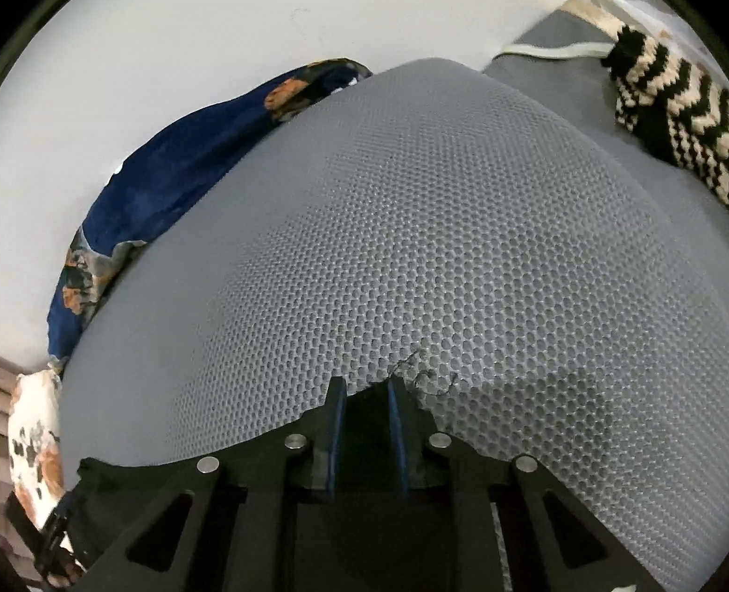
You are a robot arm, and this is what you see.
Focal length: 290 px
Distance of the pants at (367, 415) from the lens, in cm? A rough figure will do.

Along the camera's viewing axis, the pants at (367, 415) is 12 cm out.

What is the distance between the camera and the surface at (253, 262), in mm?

The distance between the lens and the surface at (253, 262) is 210 mm.

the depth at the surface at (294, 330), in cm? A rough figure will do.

Along the camera's viewing axis, the surface at (294, 330) is 17 cm out.

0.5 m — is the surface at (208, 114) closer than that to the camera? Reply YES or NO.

YES

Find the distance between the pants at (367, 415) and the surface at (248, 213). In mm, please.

A straight line from the pants at (367, 415) to the surface at (248, 213) would be 207 mm long.

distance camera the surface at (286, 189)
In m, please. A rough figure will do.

From where the picture was taken, the surface at (286, 189) is about 0.23 m away.

